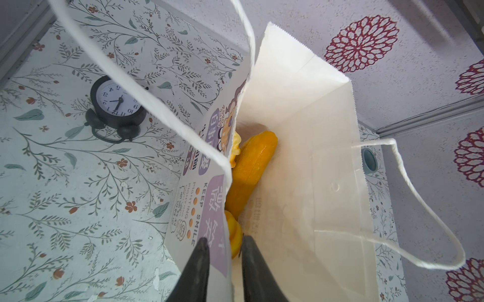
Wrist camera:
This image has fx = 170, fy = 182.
[request] teleop check: sideways distance from claw to the black alarm clock, in millimetres?
[reply] 191 mm to the left
[request] Current distance from fingertips to the paper bag located at x=310, y=195, in millimetres?
[reply] Approximately 129 mm
[request] how far forward must the claw go to be level with the black alarm clock
In millimetres, please.
[reply] Approximately 240 mm
